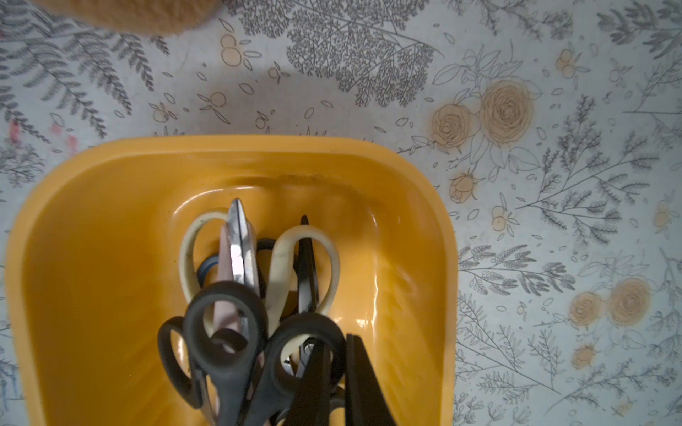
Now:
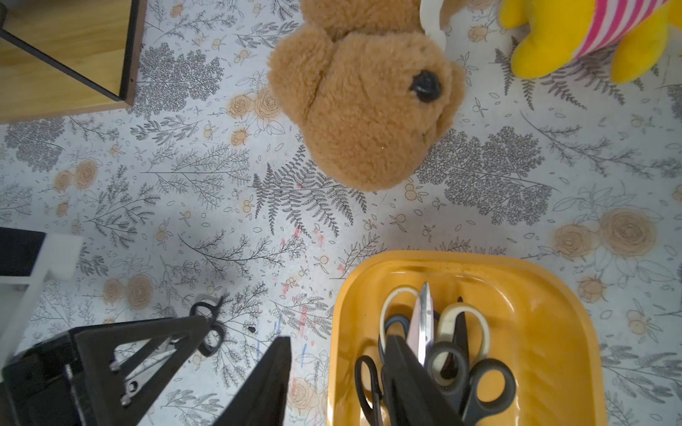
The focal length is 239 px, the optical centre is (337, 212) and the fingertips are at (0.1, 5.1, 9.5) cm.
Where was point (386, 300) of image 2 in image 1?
[187, 233]
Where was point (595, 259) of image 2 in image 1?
[471, 149]
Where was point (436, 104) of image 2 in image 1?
out of view
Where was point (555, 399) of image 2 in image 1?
[409, 324]
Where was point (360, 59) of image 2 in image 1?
out of view
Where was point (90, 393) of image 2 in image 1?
out of view
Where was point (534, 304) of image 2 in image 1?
[396, 212]
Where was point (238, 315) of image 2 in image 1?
out of view
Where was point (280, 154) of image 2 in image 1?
out of view
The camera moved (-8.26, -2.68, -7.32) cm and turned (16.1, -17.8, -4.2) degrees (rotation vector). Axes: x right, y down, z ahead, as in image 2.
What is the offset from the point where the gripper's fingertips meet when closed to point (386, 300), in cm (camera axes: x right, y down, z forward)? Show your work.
Same point in image 1: (187, 233)
Lens distortion: small
Without the rotation = (187, 233) rotated by (-16.1, 17.8, 4.2) degrees = (268, 289)
Disparity in x = 268 - 386 = -118 px
Pixels from centre = 268 - 337 = -69 px
Depth = (focal length × move right - pixels from centre × move ahead) / disparity = (239 × (-8.26) - (-69) × (-7.32)) / (-118) = (-1974.14 - 505.08) / (-118) = -2479.22 / (-118) = 21.0 cm
Right of the camera ≈ 4.3 cm
Down from the camera ≈ 7.2 cm
From the fingertips = (right, down, depth) - fingertips = (4.3, 7.2, 21.0) - (0.1, 5.1, 9.5) = (4.2, 2.1, 11.5) cm
Between the fingers? no
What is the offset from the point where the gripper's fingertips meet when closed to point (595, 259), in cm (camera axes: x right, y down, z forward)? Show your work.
Same point in image 1: (471, 149)
Lens distortion: small, but non-square pixels can throw off triangulation
Depth ≈ 20.4 cm
Right of the camera ≈ 22.1 cm
Down from the camera ≈ 3.7 cm
From the fingertips = (right, down, depth) - fingertips = (22.1, 3.7, 20.4) - (0.1, 5.1, 9.5) = (22.0, -1.4, 10.9) cm
Between the fingers? no
